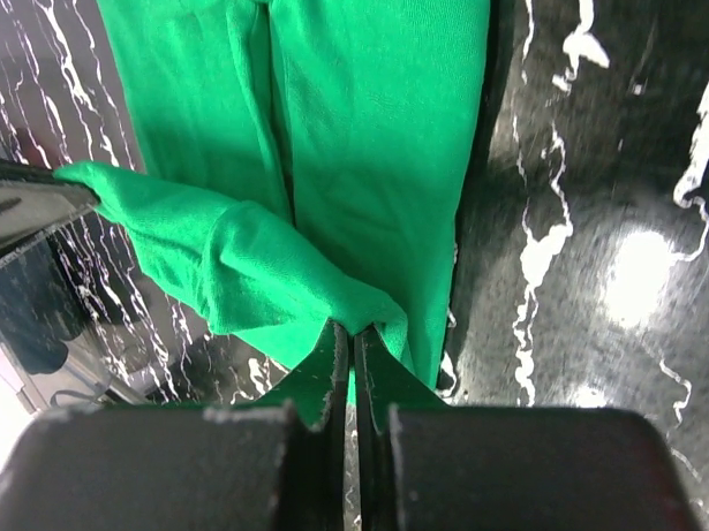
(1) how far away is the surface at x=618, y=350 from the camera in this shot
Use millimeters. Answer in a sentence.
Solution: The surface at x=618, y=350 has a depth from the camera of 165 mm.
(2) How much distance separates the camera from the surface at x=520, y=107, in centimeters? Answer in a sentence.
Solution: From where the picture was taken, the surface at x=520, y=107 is about 14.7 cm away.
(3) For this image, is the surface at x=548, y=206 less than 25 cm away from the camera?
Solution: Yes
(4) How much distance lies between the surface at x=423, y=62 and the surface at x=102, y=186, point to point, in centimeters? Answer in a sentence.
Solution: The real-world distance between the surface at x=423, y=62 and the surface at x=102, y=186 is approximately 17.2 cm.
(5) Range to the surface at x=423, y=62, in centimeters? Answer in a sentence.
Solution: The distance from the camera to the surface at x=423, y=62 is 14.9 cm.
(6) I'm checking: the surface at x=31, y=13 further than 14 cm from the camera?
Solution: Yes
